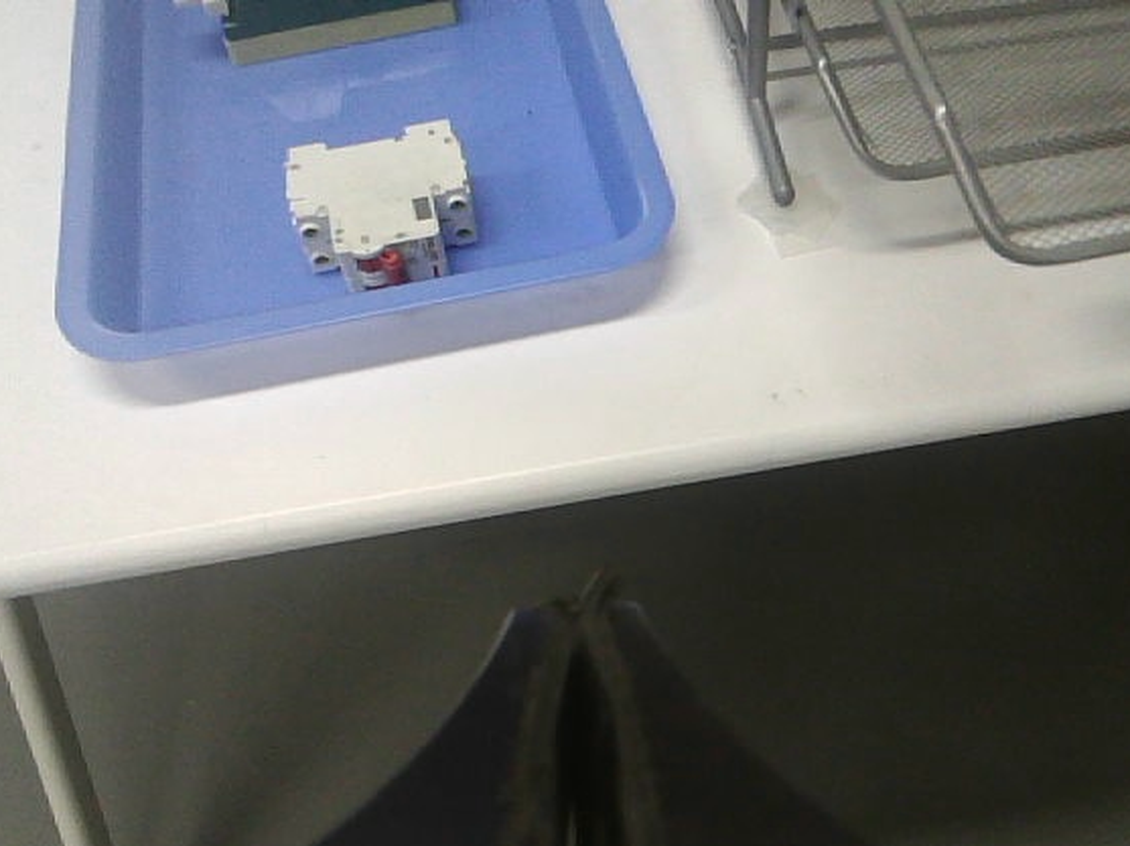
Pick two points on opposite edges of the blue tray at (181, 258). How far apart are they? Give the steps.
True size ≈ 26.5 cm
Edges: (65, 179), (666, 179)
Size in pixels = 666 - 65 = 601 px
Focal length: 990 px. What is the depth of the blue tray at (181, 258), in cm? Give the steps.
Distance = focal length * true size / size in pixels = 990 * 26.5 / 601 = 43.7 cm
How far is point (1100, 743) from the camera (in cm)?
104.2
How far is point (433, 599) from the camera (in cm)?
117.9
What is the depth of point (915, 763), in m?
1.047
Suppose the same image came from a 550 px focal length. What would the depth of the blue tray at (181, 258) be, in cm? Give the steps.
Distance = focal length * true size / size in pixels = 550 * 26.5 / 601 = 24.3 cm
